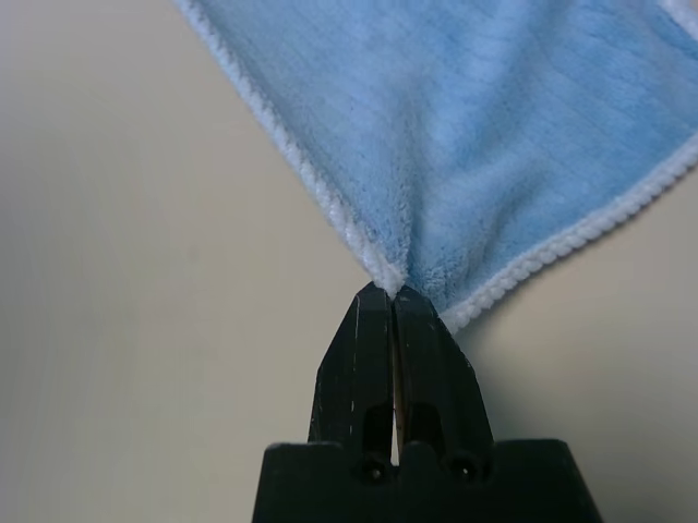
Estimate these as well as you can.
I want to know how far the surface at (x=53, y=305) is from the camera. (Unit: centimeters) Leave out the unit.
18.9
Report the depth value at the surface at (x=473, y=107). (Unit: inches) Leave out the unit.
6.5
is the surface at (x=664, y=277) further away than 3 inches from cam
yes
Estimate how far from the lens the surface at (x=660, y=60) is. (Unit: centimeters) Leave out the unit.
16.6
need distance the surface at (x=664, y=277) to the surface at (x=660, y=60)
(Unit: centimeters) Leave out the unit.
8.5
